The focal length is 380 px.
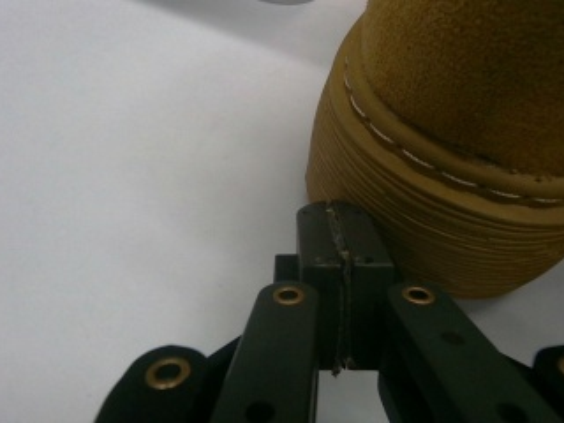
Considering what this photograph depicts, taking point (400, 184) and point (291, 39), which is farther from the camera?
point (291, 39)

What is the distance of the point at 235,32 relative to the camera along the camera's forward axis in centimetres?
19.0

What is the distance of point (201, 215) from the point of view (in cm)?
13.6

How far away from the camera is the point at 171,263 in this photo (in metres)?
0.127

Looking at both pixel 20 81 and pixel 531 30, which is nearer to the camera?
pixel 531 30

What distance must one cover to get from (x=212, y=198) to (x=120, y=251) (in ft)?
0.116

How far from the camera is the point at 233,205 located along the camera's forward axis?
5.45 inches

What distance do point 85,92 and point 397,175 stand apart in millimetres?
147

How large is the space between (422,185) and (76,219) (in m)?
0.114

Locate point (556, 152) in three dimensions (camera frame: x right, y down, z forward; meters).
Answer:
(0.057, -0.012, 0.077)

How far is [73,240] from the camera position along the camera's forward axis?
0.429ft

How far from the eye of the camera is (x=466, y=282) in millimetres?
88

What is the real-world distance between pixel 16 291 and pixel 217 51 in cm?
12.9

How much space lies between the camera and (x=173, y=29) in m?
0.192

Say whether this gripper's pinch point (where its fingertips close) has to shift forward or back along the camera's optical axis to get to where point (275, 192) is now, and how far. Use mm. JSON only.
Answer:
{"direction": "forward", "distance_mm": 29}

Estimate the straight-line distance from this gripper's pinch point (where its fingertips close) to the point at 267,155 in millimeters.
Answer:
51

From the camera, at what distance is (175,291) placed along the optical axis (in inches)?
4.79

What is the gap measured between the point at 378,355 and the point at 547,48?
6.2 centimetres

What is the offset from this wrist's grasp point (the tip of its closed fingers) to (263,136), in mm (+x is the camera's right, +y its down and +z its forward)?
(-20, -37, 43)

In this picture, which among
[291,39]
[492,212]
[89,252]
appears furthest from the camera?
[291,39]

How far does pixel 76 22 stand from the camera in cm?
19.4

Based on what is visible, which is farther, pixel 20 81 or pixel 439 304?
pixel 20 81

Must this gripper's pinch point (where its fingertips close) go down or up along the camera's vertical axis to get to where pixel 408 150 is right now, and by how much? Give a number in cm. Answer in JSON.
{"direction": "up", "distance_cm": 2.0}

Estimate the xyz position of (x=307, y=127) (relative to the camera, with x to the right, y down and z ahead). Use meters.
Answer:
(0.011, -0.034, 0.158)

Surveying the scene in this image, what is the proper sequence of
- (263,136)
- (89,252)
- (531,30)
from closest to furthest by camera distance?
1. (531,30)
2. (89,252)
3. (263,136)

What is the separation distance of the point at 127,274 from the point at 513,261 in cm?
11.2

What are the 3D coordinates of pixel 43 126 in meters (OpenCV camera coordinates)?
(-0.096, -0.035, 0.157)
